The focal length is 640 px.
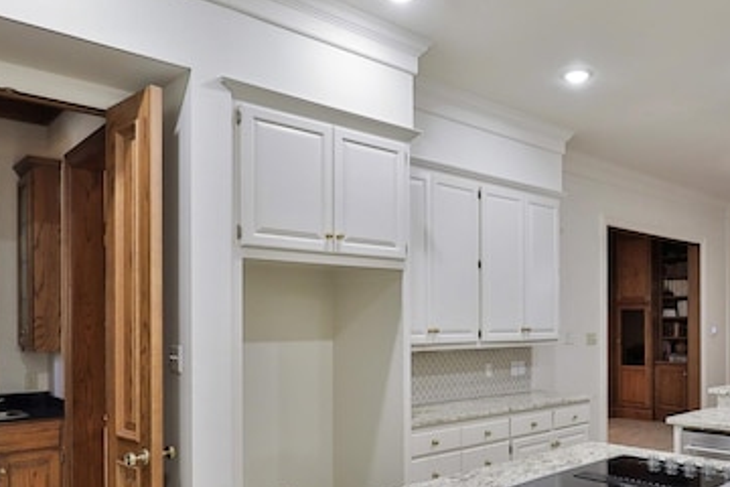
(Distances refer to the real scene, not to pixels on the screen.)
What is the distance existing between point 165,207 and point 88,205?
1.42 metres

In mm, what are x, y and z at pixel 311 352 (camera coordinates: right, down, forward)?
(-290, 628, 3721)

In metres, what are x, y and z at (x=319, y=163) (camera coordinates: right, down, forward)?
(-0.19, -0.36, 3.10)

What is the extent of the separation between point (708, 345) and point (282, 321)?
213 inches

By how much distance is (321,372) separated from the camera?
12.3ft

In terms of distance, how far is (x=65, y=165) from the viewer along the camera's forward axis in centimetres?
415

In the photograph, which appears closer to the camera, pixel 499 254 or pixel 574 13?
pixel 574 13

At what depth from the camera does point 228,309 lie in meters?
2.78

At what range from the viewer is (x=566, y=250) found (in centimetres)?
537

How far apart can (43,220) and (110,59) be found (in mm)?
2167

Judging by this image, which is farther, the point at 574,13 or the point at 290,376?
the point at 290,376

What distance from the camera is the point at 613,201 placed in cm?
586

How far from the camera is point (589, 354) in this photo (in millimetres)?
5439

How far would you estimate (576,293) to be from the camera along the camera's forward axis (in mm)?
5386

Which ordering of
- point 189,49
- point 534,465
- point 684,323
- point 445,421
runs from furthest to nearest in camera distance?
1. point 684,323
2. point 445,421
3. point 189,49
4. point 534,465

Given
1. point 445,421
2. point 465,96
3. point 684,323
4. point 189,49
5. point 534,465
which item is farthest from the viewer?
point 684,323

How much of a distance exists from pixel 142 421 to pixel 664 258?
7660mm

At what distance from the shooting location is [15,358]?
15.3 ft

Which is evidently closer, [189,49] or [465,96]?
[189,49]

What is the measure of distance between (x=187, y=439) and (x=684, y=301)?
7.51 m

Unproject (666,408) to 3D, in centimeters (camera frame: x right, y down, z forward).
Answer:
(404, 221, 790)

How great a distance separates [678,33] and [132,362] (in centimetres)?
300

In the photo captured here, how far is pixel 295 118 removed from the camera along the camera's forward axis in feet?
10.0
